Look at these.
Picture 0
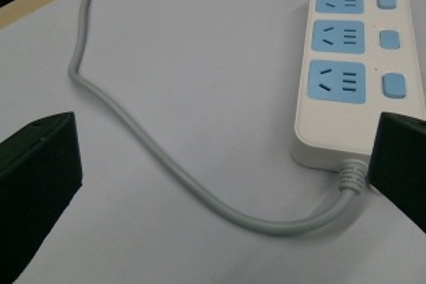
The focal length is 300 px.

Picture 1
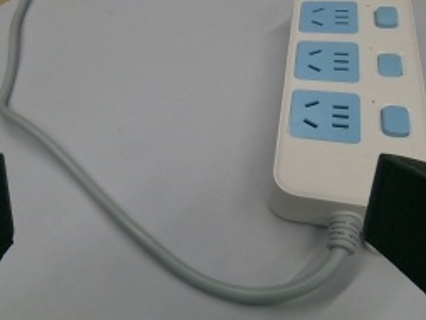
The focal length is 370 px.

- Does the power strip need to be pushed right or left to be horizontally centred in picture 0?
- left
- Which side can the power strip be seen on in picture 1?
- right
